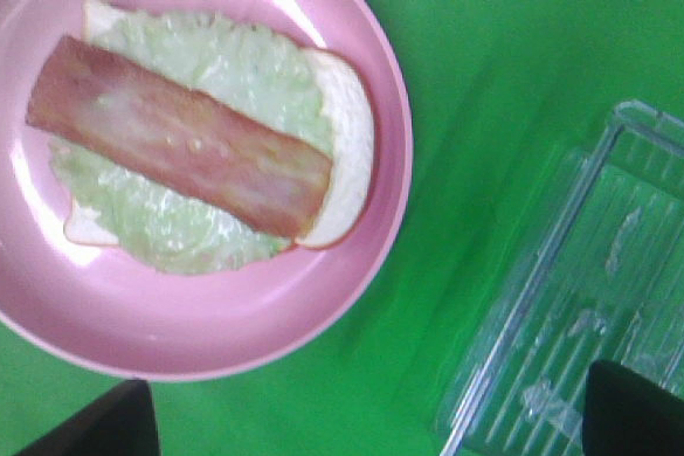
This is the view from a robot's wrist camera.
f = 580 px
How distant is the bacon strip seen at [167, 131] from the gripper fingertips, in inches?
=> Approx. 7.1 in
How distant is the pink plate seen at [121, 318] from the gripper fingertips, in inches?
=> Approx. 7.6 in
